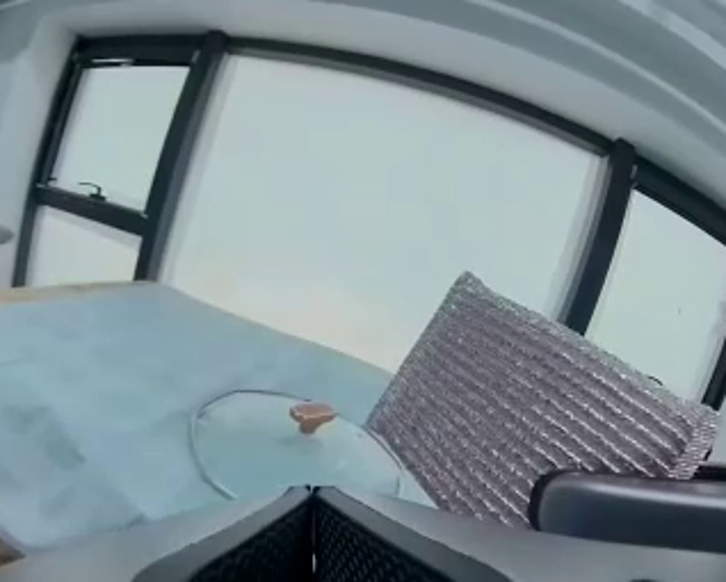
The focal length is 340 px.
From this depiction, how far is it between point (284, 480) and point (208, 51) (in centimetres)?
166.3

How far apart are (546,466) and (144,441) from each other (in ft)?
1.329

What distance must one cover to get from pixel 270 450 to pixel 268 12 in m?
1.439

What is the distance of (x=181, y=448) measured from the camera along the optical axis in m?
0.347

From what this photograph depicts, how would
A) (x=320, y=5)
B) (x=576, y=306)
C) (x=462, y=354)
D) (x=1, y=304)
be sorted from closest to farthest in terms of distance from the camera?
(x=462, y=354)
(x=1, y=304)
(x=320, y=5)
(x=576, y=306)

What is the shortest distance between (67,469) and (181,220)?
1.341 metres

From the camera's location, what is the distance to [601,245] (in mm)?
1197

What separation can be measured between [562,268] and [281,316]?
44.98 inches

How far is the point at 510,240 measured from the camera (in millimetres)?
1307

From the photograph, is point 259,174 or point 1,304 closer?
point 1,304

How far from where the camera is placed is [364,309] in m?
1.356

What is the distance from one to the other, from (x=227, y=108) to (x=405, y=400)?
5.271ft

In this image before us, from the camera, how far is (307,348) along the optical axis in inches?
36.65

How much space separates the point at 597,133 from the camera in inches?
48.12

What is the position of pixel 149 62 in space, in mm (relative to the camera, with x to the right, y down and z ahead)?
(-986, -1139, 1316)

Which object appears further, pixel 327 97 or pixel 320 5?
pixel 327 97

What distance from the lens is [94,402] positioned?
350 millimetres

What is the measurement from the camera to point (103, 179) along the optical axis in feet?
4.619

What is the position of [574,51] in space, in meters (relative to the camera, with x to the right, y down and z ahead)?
(0.697, -0.773, 0.934)

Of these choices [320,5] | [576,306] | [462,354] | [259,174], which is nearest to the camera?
[462,354]

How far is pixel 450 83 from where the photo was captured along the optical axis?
125.7cm

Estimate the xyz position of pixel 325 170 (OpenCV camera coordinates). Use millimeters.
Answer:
(-143, -488, 1343)

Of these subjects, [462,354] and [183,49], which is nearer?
[462,354]
